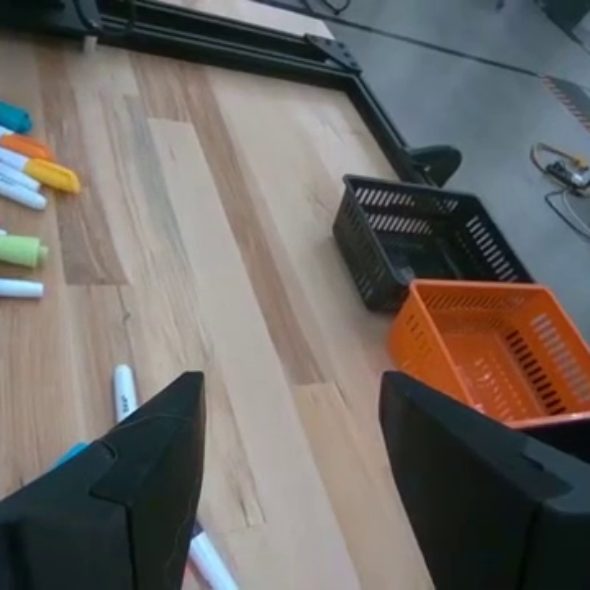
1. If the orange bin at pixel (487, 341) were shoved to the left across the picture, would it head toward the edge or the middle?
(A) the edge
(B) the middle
(B)
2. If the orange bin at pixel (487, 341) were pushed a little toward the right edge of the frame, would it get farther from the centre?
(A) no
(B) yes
(B)
